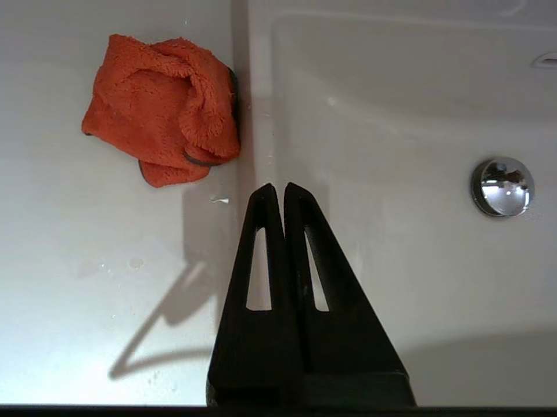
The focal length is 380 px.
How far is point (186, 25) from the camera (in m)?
0.328
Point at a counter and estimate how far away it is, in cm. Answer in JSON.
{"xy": [49, 261], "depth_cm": 28.6}
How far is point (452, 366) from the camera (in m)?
0.359
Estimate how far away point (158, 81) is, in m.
0.266
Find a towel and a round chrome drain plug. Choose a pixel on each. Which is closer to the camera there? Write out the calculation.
Towel: at (164, 109), depth ≈ 27.8 cm
Round chrome drain plug: at (502, 185), depth ≈ 40.4 cm
Depths: 27.8 < 40.4
Closer: towel
